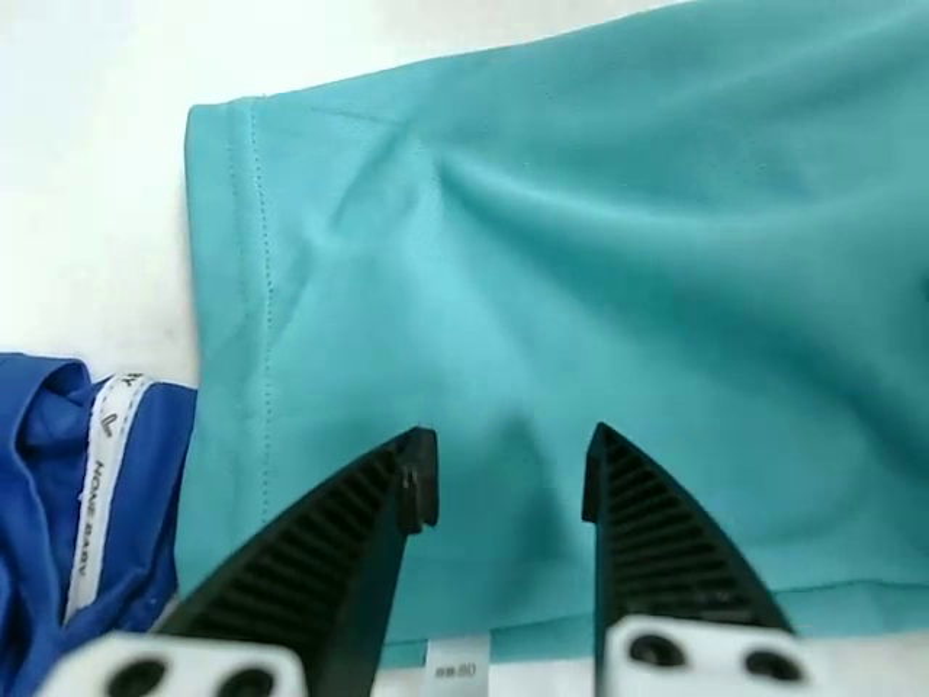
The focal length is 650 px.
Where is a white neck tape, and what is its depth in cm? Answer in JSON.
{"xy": [102, 465], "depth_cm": 16.5}
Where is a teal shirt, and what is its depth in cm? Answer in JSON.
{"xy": [582, 262], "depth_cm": 16.5}
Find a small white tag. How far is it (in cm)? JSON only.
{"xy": [457, 670], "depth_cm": 14.5}
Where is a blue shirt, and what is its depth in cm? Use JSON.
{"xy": [35, 581], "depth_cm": 15.1}
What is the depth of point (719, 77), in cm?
17.2
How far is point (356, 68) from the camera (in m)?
0.200
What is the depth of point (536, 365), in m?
0.163
